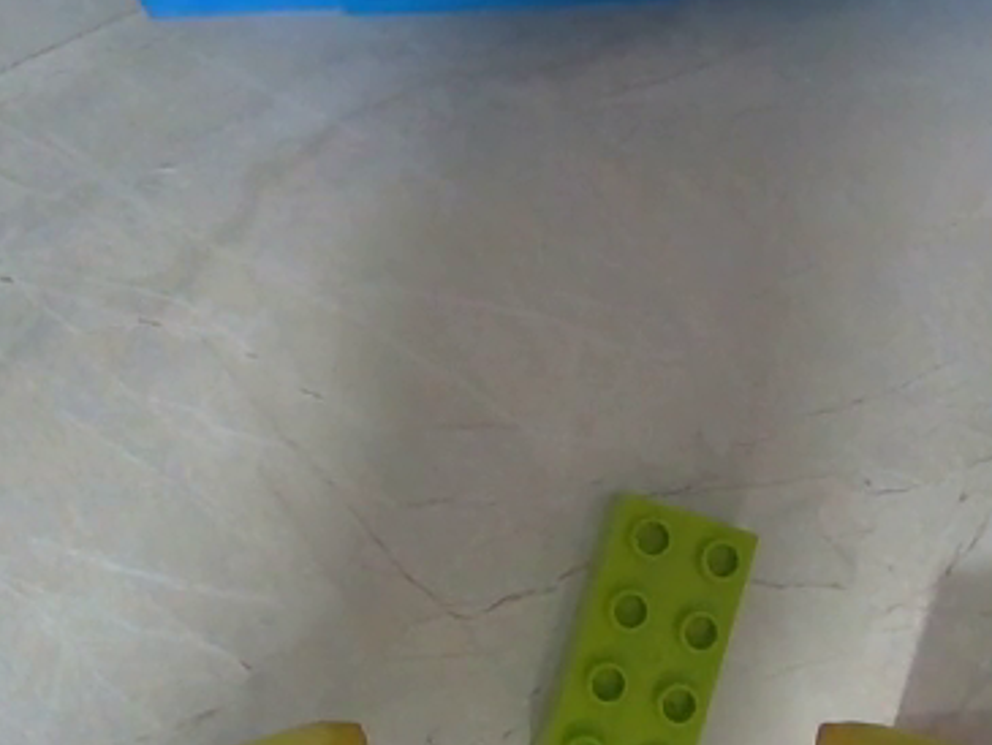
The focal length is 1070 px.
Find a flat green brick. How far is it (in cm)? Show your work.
Pixel: (650, 656)
Endpoints: (568, 630), (719, 675)
Apparent span = sqrt((719 - 568)^2 + (675 - 630)^2) = 158 px
Physical span ≈ 3.4 cm
Depth = focal length * physical span / apparent span = 1070 * 3.4 / 158 = 23.0 cm
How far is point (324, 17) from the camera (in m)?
0.249
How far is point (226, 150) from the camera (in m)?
0.243
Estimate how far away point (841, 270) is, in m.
0.262
